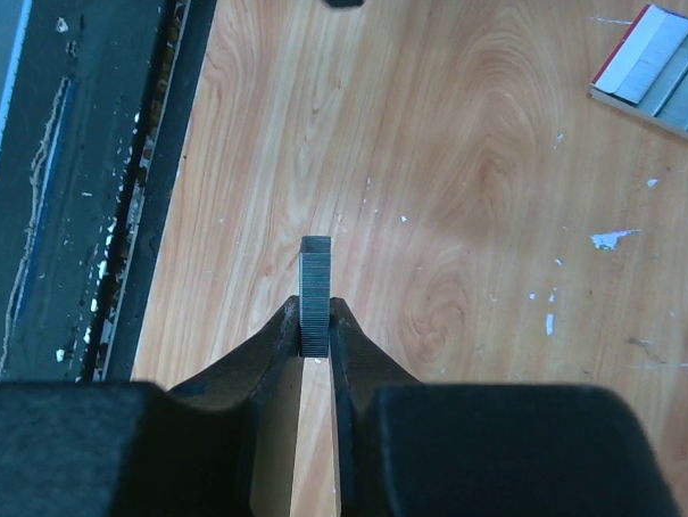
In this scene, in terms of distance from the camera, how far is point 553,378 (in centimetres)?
18.8

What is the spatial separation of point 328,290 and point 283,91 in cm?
15.9

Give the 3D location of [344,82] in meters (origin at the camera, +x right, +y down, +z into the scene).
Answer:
(0.000, -0.091, 0.227)

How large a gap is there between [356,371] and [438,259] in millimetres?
129

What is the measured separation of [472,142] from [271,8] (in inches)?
5.46

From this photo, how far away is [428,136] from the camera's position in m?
0.212

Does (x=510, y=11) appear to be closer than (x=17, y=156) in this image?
Yes

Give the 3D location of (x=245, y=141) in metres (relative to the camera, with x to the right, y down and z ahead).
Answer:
(-0.055, -0.065, 0.245)

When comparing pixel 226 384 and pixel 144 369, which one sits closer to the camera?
pixel 226 384

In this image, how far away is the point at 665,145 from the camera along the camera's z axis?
0.180 metres

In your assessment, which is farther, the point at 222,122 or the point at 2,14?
the point at 2,14

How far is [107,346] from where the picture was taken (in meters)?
0.290

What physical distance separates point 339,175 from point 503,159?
0.257ft

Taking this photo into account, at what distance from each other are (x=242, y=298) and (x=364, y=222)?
7.8cm

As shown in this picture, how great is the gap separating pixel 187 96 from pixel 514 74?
191 mm

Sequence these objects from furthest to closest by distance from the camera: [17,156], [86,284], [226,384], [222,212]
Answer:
[17,156] → [86,284] → [222,212] → [226,384]

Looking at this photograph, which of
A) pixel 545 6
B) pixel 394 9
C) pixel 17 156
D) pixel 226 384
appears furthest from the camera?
pixel 17 156

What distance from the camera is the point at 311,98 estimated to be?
0.233 metres

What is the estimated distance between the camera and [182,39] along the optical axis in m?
0.274

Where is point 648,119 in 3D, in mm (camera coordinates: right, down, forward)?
(124, -56, 179)

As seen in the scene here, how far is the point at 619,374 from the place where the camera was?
18.0 centimetres

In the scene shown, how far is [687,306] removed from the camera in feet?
0.572

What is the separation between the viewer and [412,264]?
21.0cm
